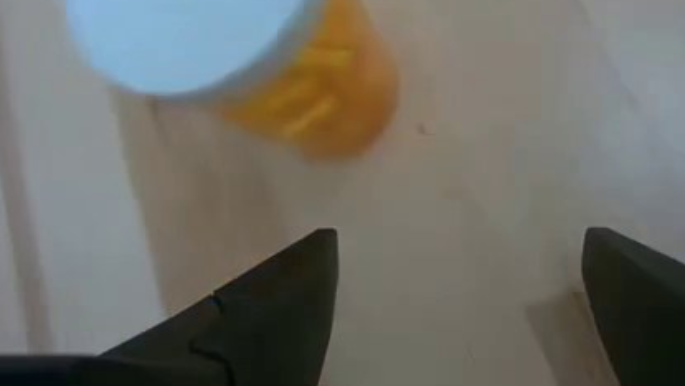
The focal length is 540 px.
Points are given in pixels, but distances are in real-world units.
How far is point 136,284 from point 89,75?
0.220 ft

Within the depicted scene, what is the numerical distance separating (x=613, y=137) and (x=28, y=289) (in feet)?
0.55

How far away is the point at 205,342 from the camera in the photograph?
65mm

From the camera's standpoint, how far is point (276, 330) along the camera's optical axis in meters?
0.07

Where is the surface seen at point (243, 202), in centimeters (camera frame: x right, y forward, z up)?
(-2.6, 15.1, -0.2)

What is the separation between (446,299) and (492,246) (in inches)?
0.67

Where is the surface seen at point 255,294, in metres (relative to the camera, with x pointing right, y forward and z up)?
(-0.012, 0.078, -0.014)

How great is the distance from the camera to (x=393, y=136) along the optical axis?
0.14 meters

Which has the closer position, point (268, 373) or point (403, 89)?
point (268, 373)

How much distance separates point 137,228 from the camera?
161 mm

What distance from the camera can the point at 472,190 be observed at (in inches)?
5.12

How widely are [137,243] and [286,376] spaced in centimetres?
9.5

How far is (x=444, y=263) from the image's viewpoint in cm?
13.0

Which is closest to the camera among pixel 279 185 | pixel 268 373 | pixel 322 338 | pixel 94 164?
pixel 268 373

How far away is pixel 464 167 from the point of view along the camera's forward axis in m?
0.13

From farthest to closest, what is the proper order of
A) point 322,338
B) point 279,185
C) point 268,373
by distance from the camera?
point 279,185 → point 322,338 → point 268,373

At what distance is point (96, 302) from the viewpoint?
0.16 metres

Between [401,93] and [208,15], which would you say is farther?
[401,93]

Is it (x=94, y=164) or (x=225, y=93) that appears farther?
(x=94, y=164)

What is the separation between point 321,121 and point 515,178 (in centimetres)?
4.9

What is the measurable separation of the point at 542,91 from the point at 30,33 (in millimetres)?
163

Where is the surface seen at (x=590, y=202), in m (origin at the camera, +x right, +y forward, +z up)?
(0.058, 0.120, -0.002)

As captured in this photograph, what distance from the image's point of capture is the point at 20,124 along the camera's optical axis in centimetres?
18.0
